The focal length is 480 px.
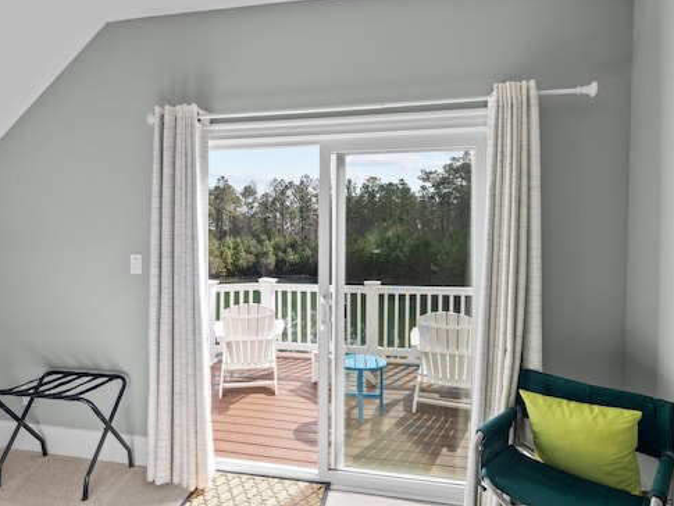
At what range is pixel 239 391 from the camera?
4228mm

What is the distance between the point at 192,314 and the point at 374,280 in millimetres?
1020

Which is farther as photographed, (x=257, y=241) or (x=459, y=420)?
(x=257, y=241)

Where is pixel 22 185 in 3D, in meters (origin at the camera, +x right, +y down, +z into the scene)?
(-2.01, -0.43, 2.99)

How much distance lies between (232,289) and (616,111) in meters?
3.64

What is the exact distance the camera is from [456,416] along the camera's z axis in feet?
8.52

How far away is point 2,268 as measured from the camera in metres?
3.03

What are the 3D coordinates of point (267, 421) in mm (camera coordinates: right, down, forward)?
(-523, 1269, 3558)

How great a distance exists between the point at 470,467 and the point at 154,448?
1.67 meters

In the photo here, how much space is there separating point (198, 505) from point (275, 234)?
257cm

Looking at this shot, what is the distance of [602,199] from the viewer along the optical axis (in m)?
2.35

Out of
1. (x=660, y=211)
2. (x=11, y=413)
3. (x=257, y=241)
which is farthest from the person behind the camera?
(x=257, y=241)

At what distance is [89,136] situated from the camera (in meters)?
2.89

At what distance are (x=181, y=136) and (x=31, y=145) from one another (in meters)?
1.15

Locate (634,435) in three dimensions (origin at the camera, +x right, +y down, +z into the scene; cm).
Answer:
(109, 67, 180)

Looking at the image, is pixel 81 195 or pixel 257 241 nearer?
pixel 81 195

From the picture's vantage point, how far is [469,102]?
2453 millimetres

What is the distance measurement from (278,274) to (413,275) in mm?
2358

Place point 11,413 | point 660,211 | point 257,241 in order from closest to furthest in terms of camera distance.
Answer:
point 660,211
point 11,413
point 257,241

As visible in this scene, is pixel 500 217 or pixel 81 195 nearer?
pixel 500 217

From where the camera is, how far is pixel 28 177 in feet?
9.77

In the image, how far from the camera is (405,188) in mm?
2586

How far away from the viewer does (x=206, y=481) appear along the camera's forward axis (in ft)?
8.43
